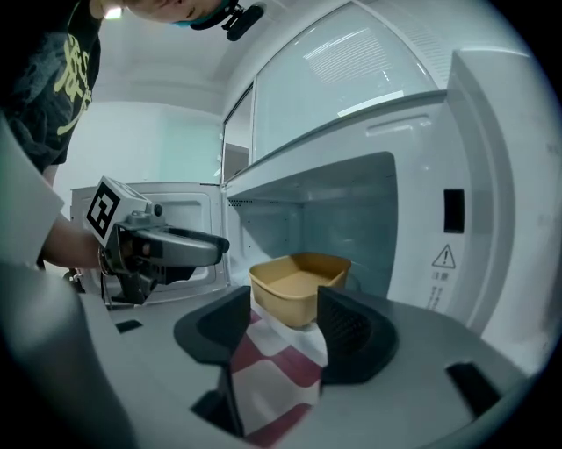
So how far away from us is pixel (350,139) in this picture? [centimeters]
Estimated at 7.3 cm.
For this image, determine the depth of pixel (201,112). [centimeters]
Depth: 131.7 cm.
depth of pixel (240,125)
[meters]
Looks like 1.310 m.
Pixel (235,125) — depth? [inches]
Close to 54.2 in.
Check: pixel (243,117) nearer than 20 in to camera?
nope
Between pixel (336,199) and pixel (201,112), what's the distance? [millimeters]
Close to 2108 mm.
